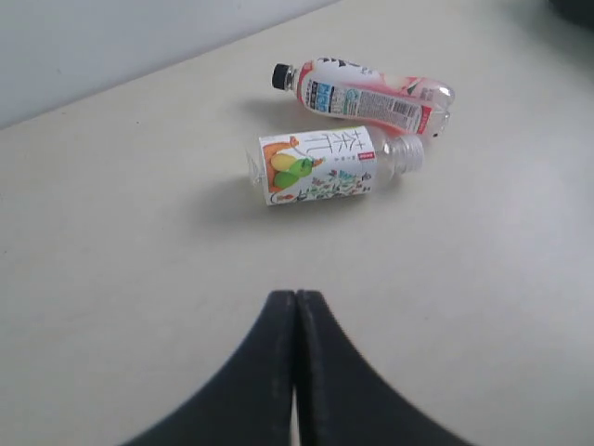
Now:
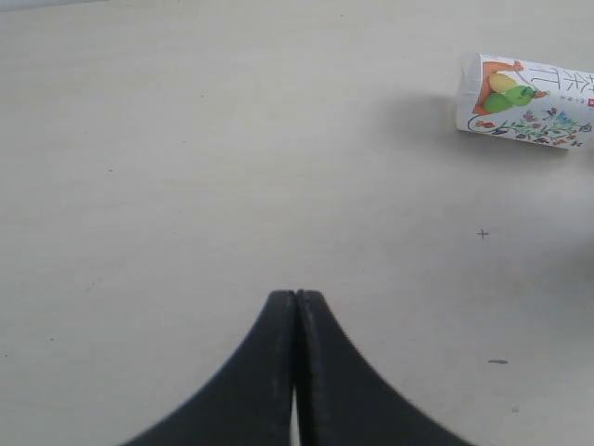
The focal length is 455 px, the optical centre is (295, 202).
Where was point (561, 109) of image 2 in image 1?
[338, 169]
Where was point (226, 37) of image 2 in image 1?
[21, 179]
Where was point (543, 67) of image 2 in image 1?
[315, 135]
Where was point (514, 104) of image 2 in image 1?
[300, 176]
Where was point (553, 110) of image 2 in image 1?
[333, 171]
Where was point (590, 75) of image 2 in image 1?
[355, 131]
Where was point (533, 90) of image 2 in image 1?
[310, 160]
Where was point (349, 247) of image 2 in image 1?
[189, 364]
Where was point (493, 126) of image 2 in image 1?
[293, 196]
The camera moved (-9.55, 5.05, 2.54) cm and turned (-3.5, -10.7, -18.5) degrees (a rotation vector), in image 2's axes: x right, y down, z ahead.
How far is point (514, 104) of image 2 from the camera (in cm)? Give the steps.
Match in image 1: (300, 176)
Lens distortion: small
Corrected for the turn = (300, 176) rotated by (3.5, 10.7, 18.5) degrees = (398, 164)
Disparity in x = 398 - 514 = -116 px
Pixels from centre = 398 - 295 = 103 px
Depth = (focal length * move right - pixels from centre * move ahead) / disparity = (455 * (-9.55) - 103 * 2.54) / (-116) = (-4345.25 - 261.62) / (-116) = -4606.87 / (-116) = 39.7 cm
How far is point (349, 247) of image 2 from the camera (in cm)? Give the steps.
Match in image 1: (189, 364)
Lens distortion: small
Corrected for the turn = (189, 364) rotated by (3.5, 10.7, 18.5) degrees = (237, 302)
Disparity in x = 237 - 349 = -112 px
Pixels from centre = 237 - 295 = -58 px
Depth = (focal length * move right - pixels from centre * move ahead) / disparity = (455 * (-9.55) - (-58) * 2.54) / (-112) = (-4345.25 - (-147.32)) / (-112) = -4197.93 / (-112) = 37.5 cm
